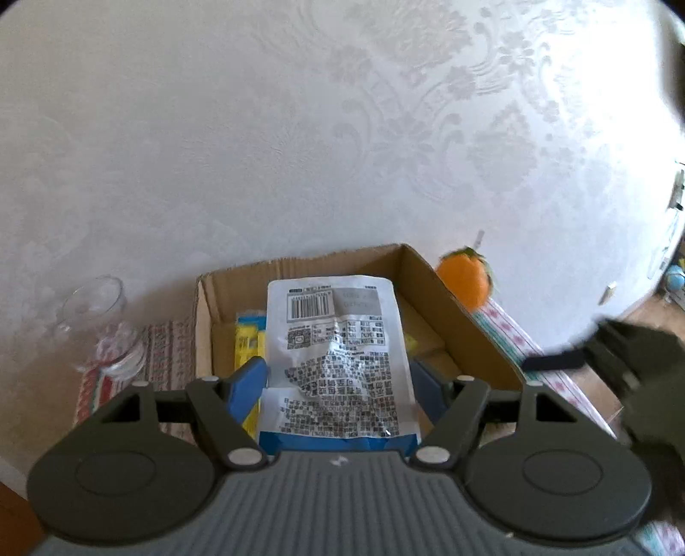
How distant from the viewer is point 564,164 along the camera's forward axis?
0.447 meters

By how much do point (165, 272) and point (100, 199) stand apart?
0.115 metres

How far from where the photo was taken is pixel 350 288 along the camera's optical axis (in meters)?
0.187

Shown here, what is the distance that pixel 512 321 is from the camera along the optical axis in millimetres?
396

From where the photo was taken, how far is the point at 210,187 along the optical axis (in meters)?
0.299

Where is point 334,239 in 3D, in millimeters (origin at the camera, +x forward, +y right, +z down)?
(384, -6, -57)

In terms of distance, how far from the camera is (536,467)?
4.9cm

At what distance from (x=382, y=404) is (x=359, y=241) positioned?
0.283m

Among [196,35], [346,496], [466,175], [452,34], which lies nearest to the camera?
[346,496]

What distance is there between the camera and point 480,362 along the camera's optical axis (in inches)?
10.99

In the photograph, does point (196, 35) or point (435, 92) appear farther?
point (435, 92)

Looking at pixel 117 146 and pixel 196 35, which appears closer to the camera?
pixel 196 35

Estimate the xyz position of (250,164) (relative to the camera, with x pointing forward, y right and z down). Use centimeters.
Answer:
(30.1, -9.1, -12.5)

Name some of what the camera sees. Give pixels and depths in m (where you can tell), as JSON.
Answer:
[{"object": "open cardboard box", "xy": [467, 325], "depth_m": 0.294}, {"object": "wallpapered wall", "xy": [300, 128], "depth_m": 0.298}, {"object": "glass", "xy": [99, 325]}]

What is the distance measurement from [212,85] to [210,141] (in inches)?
2.28

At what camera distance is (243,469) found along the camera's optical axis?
0.056m

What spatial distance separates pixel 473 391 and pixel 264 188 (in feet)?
0.965

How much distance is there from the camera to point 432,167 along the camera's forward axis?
1.219 feet
